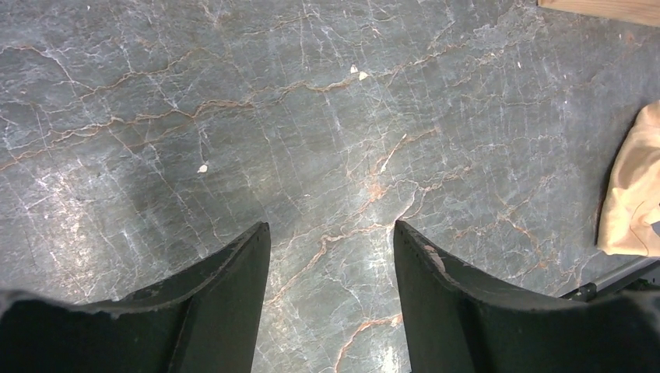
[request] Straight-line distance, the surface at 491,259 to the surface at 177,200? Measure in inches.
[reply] 9.6in.
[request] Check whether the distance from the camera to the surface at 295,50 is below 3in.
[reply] No.
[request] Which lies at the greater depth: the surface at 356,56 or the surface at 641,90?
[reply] The surface at 641,90.
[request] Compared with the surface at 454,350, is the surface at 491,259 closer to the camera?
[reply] No.
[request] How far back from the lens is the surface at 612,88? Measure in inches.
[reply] 14.4in.
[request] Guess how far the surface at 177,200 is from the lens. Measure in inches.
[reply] 6.4in.
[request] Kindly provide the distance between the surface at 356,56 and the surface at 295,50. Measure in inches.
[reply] 1.6in.
